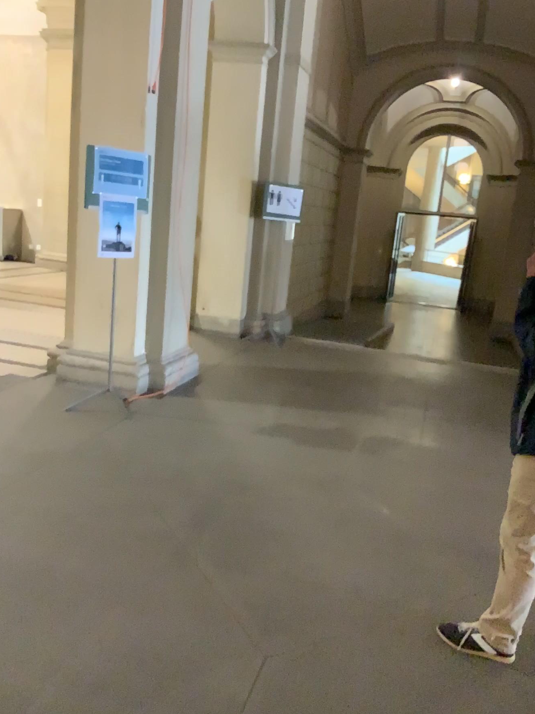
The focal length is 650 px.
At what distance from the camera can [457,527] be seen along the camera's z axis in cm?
342

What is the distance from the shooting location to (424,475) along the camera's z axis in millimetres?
4039

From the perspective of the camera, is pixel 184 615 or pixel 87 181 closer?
pixel 184 615

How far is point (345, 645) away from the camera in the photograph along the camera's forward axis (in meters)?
2.40

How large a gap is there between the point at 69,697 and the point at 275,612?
0.83 meters

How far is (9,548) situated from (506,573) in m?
2.02

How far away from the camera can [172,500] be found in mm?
3412

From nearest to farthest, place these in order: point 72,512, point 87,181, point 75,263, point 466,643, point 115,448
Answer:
point 466,643 < point 72,512 < point 115,448 < point 87,181 < point 75,263

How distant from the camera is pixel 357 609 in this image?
2.63 metres

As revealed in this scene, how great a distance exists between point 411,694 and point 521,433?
944 mm

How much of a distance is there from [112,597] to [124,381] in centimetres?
259

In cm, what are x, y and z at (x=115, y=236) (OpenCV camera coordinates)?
(-104, -83, 445)

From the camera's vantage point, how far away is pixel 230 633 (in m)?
2.41

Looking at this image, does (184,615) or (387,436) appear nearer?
(184,615)

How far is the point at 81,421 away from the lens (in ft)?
14.4

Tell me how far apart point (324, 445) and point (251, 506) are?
1109mm

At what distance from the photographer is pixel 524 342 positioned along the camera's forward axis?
211 cm

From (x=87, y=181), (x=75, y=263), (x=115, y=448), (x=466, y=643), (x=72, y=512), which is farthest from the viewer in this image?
(x=75, y=263)

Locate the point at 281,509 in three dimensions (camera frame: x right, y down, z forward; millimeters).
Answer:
(75, 798, 3429)

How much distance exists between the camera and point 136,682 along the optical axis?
213 cm

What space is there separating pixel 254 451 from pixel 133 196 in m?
1.94

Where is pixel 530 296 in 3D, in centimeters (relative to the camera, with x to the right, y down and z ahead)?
(86, -20, 212)
